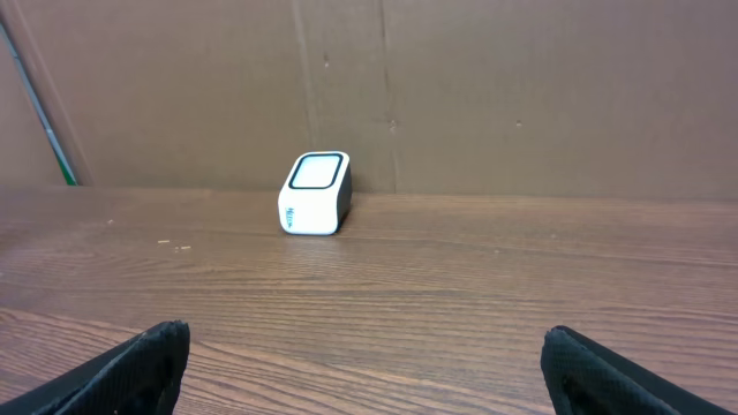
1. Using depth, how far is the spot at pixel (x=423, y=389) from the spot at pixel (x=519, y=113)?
41.4 cm
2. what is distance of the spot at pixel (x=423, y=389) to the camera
29.6 cm
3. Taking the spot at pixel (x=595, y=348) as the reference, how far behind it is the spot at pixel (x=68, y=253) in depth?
50.1 cm
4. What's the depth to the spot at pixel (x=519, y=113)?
54.4 cm
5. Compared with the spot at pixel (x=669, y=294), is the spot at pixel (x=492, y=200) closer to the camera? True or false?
False
